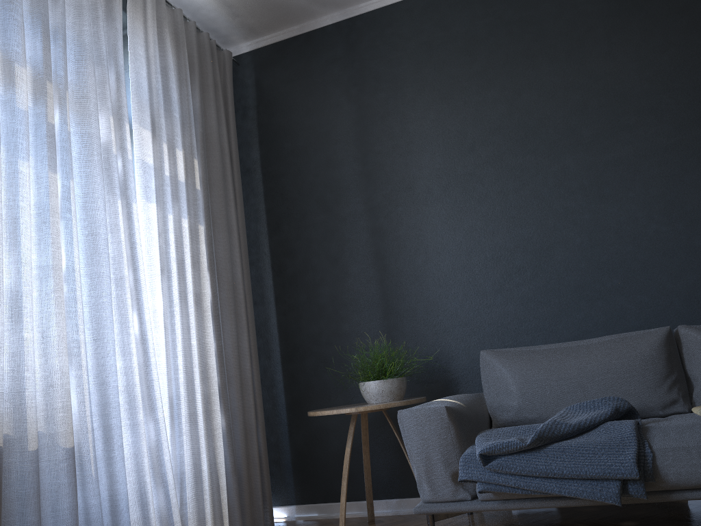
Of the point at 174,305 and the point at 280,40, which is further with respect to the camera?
the point at 280,40

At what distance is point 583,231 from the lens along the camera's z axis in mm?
3144

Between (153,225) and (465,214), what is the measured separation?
166 cm

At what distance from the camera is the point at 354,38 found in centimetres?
375

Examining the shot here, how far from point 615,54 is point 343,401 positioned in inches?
94.0

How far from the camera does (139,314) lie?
243 centimetres

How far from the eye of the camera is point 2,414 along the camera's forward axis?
1802 millimetres

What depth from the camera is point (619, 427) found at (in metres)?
2.23

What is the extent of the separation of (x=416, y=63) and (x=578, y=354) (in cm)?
192

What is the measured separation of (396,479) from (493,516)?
1.89 ft

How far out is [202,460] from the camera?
8.83 ft

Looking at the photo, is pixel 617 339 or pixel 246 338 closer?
pixel 617 339

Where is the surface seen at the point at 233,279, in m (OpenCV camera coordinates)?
(-0.63, 0.03, 3.28)

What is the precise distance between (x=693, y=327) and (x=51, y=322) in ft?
8.47

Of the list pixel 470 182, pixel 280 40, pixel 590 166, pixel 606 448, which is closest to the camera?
pixel 606 448

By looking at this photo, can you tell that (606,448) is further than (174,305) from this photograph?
No

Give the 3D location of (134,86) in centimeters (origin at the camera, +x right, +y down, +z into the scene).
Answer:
(-100, -86, 280)

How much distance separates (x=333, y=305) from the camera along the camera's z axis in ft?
11.7

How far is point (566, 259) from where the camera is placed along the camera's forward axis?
3155 millimetres

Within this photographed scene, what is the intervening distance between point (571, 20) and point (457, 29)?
2.05ft

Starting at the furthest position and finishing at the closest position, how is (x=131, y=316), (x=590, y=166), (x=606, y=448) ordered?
(x=590, y=166) → (x=131, y=316) → (x=606, y=448)

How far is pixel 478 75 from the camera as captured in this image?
3.45 meters

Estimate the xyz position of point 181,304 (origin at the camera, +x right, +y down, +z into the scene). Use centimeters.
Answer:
(-78, 15, 281)
